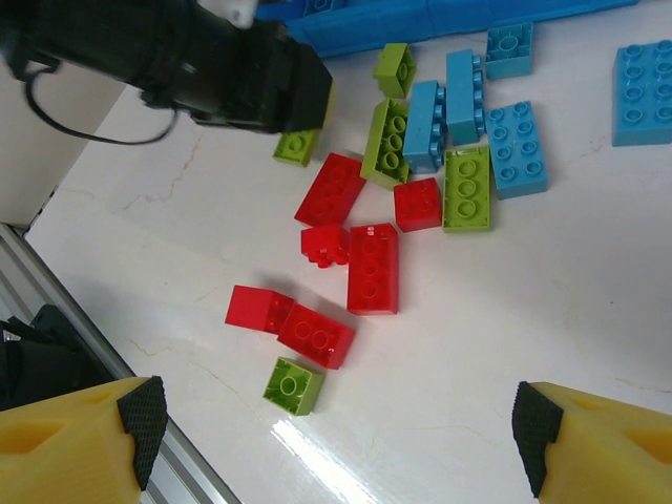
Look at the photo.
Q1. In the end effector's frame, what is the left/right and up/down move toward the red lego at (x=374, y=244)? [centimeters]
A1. Right 2.6 centimeters, then down 5.7 centimeters

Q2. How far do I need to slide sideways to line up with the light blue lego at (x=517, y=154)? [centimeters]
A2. Right 12.1 centimeters

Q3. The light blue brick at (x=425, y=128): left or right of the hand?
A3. Right

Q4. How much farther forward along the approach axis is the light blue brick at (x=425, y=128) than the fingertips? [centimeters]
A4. 24.1 centimeters

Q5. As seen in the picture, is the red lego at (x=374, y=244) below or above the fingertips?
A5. Above

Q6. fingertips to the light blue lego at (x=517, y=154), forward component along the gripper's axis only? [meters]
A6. 0.211 meters

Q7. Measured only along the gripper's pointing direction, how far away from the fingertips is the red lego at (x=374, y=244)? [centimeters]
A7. 20.2 centimeters

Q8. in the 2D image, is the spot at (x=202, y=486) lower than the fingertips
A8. Yes

